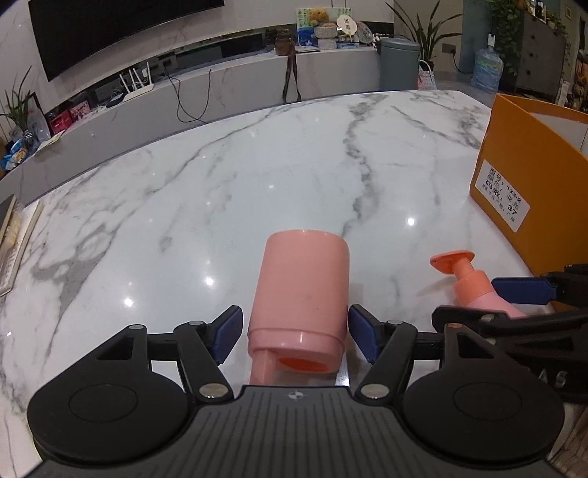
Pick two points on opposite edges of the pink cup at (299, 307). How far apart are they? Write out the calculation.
Actual size ≈ 4.9 cm
Endpoints: (252, 306), (347, 310)
Apparent size = √((347 − 252)² + (310 − 306)²) = 95 px
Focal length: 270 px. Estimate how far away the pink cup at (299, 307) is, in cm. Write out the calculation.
Distance = focal length × actual size / apparent size = 270 × 4.9 / 95 = 13.9 cm
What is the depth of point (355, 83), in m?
1.522
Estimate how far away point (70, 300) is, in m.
0.210
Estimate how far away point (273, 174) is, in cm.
30.0
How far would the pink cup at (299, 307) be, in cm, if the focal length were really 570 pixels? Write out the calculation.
Distance = focal length × actual size / apparent size = 570 × 4.9 / 95 = 29.4 cm
